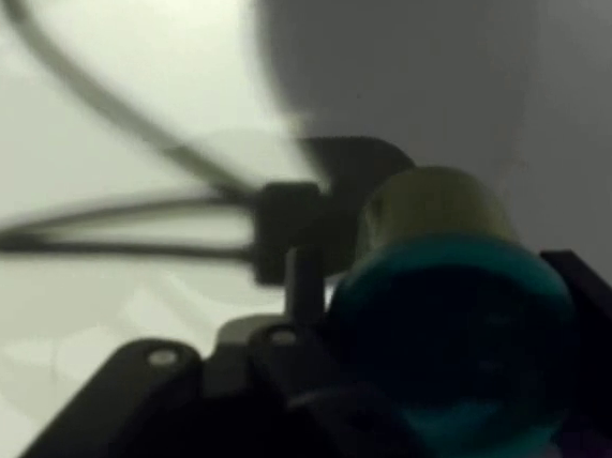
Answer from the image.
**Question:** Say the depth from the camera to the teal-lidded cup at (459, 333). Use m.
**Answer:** 0.155 metres

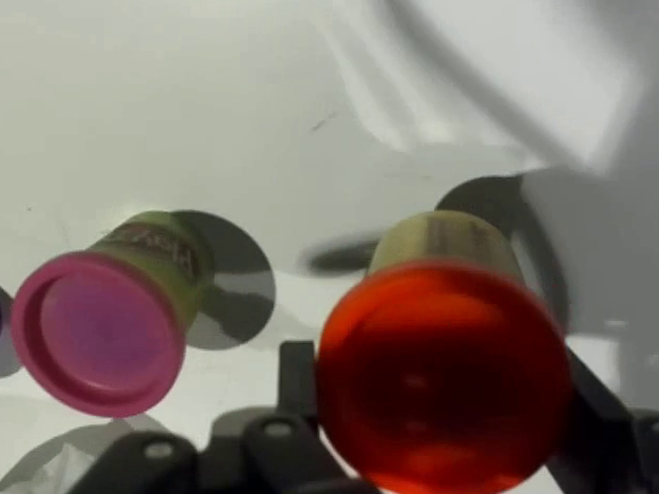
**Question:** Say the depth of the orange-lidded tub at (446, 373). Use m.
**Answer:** 0.152 metres

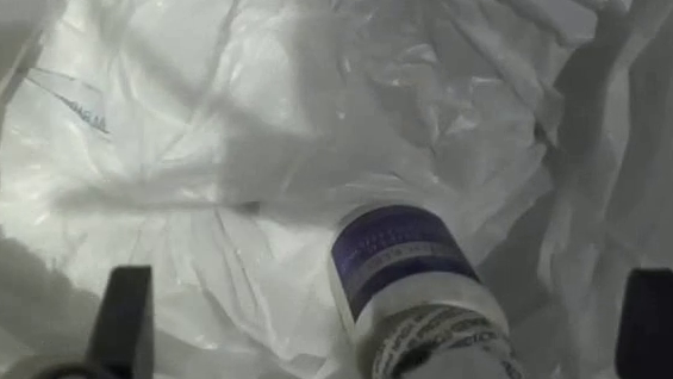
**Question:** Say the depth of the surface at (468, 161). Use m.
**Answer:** 0.301 metres

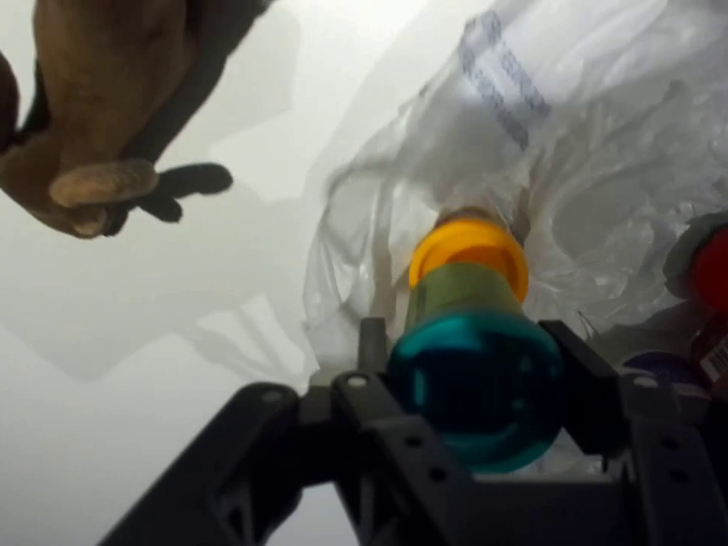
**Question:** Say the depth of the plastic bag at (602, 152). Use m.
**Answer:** 0.251 metres

